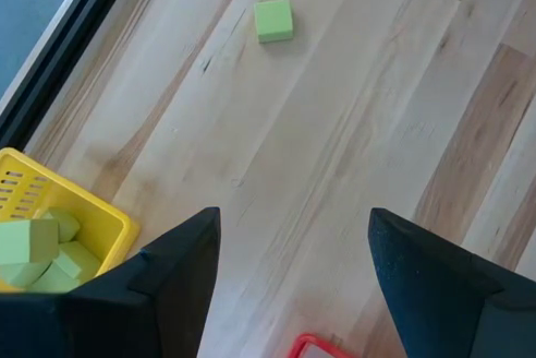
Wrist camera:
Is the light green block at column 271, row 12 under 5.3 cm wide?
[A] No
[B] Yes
[B] Yes
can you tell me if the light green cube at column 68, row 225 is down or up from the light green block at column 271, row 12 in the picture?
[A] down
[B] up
[A] down
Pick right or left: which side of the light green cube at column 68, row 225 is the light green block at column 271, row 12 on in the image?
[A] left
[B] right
[B] right
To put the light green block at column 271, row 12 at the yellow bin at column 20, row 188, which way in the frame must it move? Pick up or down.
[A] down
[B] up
[A] down
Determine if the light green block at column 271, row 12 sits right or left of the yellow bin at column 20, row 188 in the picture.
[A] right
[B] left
[A] right
